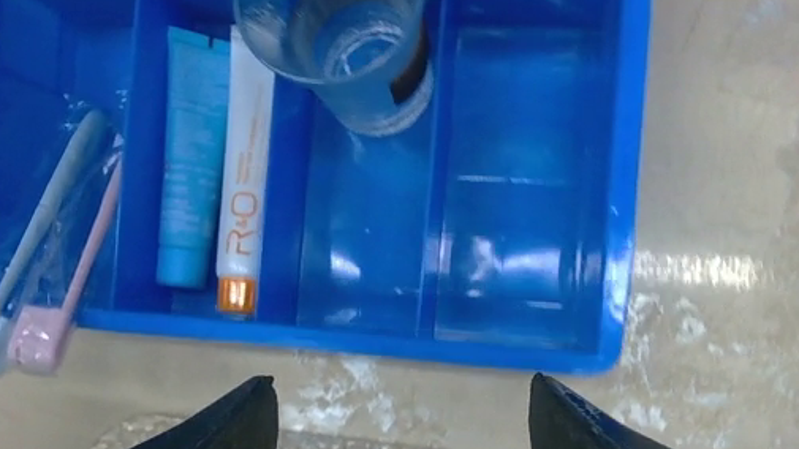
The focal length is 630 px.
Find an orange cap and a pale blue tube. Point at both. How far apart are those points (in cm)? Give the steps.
Orange cap: at (238, 293), depth ≈ 34.2 cm
Pale blue tube: at (198, 59), depth ≈ 36.3 cm
Difference in the image plane ≈ 14.1 cm
Depth difference = 36.3 - 34.2 = 2.1 cm
Straight-line distance = √(difference in the image plane² + depth difference²) = √(14.1² + 2.1²) = 14.3 cm
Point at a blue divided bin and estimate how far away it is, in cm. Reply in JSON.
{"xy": [465, 237], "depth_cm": 35.6}
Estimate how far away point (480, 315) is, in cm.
35.5
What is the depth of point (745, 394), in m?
0.34
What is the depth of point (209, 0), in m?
0.34
